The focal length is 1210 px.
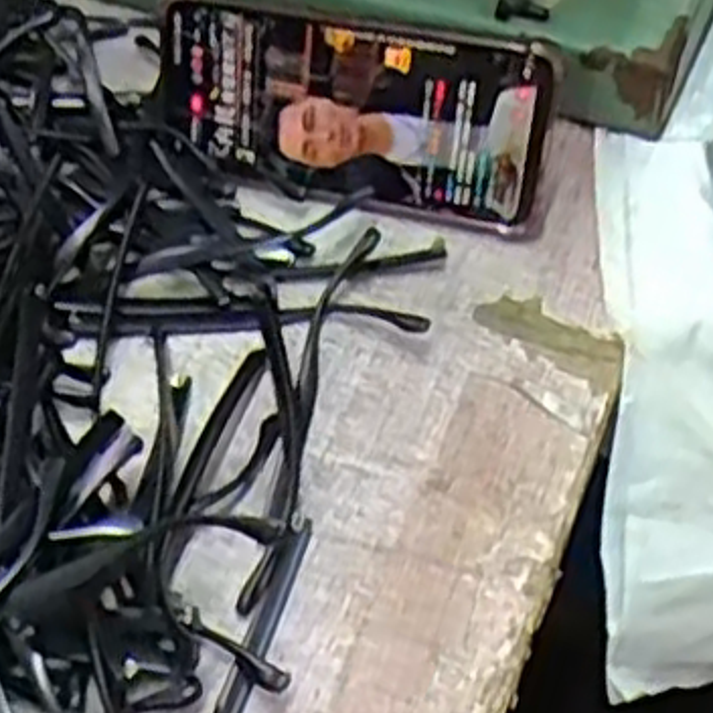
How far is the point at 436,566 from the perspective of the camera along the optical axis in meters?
0.402

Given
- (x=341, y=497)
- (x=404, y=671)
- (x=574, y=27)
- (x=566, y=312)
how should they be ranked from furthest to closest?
1. (x=574, y=27)
2. (x=566, y=312)
3. (x=341, y=497)
4. (x=404, y=671)

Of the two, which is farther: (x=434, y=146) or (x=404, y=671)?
(x=434, y=146)

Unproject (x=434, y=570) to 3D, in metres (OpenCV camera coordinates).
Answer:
(0.026, 0.071, 0.401)

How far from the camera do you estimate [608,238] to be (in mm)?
496

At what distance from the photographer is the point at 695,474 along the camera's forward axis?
0.460m

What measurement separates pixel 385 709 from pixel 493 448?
0.348 ft

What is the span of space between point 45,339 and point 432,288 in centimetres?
15.2

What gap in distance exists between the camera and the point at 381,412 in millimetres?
446

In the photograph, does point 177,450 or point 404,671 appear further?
point 177,450

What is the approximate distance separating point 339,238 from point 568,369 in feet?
0.363

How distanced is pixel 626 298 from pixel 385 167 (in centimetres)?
11.3

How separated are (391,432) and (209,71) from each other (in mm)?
175

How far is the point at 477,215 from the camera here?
1.649 ft

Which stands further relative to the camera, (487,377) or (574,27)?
(574,27)

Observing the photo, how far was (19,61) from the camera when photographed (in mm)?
583

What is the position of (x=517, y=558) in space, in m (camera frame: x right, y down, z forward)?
(0.054, 0.067, 0.404)

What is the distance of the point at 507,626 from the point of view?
1.271ft

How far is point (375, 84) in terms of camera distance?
19.06 inches

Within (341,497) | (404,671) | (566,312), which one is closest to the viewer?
(404,671)

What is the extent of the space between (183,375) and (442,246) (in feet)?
0.388

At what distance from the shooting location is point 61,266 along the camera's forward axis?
1.564 feet

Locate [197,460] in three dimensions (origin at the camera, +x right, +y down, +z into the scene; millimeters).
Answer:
(-57, 37, 431)
